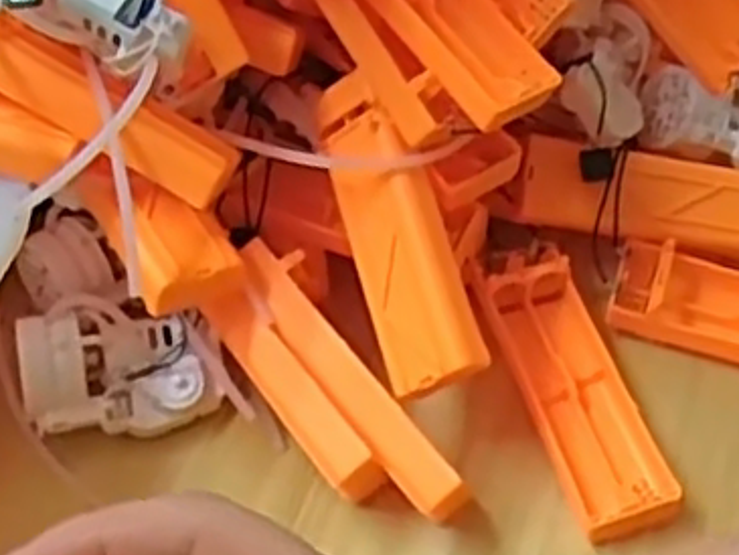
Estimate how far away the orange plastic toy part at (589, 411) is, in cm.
40.7
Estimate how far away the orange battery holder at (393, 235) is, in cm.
38.8
